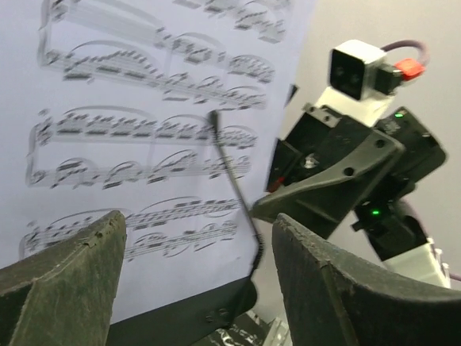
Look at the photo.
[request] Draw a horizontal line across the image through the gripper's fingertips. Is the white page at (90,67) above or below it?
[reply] Above.
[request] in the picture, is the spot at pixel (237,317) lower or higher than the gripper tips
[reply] Lower.
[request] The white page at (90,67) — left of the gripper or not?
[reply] Yes.
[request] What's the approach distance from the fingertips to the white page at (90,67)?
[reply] About 3.5 cm.
